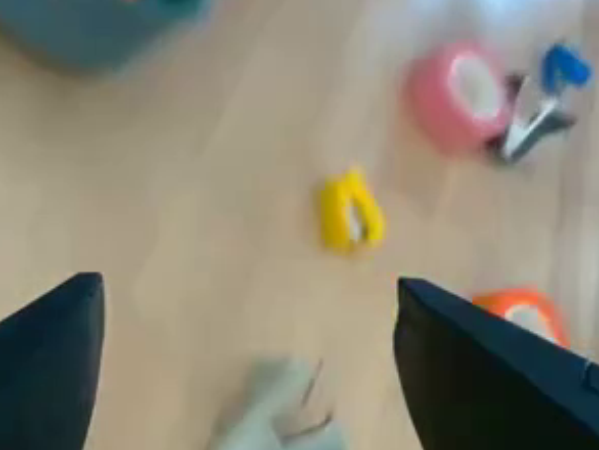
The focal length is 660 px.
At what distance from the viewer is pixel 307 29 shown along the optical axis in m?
0.377

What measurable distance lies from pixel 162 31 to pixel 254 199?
4.16 inches

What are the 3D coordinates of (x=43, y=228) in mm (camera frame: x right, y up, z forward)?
(-101, -1, 251)

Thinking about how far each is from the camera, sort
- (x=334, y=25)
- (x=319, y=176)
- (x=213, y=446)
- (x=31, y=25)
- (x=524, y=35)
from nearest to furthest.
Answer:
(x=31, y=25) < (x=213, y=446) < (x=319, y=176) < (x=334, y=25) < (x=524, y=35)

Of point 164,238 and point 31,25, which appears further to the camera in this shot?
point 164,238

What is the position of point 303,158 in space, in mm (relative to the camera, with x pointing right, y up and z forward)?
(1, 35, 347)

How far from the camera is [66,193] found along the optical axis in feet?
0.854

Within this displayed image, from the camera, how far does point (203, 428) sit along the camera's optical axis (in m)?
0.272

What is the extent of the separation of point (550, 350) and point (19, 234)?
0.690 ft

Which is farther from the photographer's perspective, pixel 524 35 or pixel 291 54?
pixel 524 35

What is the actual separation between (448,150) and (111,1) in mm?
260

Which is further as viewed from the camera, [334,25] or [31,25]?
[334,25]

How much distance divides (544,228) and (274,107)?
214 mm

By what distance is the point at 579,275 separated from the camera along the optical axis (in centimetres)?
46.9

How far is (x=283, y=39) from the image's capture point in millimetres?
362

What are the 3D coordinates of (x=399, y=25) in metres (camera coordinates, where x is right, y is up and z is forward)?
(0.062, 0.127, 0.431)

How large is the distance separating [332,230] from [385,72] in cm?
12.2

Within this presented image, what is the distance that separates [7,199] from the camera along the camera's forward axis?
9.61 inches

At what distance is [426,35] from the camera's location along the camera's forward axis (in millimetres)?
444

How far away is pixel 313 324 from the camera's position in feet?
1.054

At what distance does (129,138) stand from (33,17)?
0.069m

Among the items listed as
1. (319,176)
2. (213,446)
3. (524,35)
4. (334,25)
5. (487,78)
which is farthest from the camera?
(524,35)

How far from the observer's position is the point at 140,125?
0.291 m
